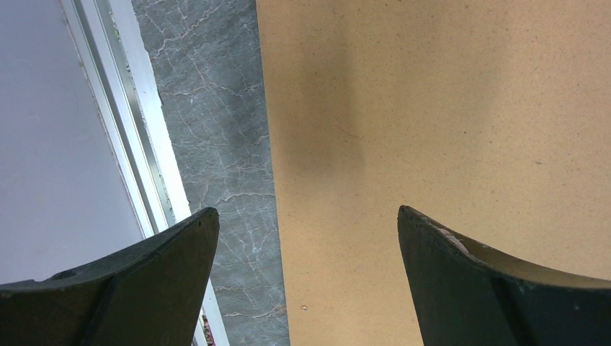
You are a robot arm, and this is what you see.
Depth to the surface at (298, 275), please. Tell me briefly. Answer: Its depth is about 8.7 inches.
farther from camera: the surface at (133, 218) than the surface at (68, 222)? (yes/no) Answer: yes
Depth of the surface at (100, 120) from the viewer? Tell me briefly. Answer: Close to 9.8 inches.
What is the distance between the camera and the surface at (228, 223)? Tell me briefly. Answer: Looks like 8.5 inches.
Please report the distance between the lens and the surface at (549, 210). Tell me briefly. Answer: 7.2 inches or so.
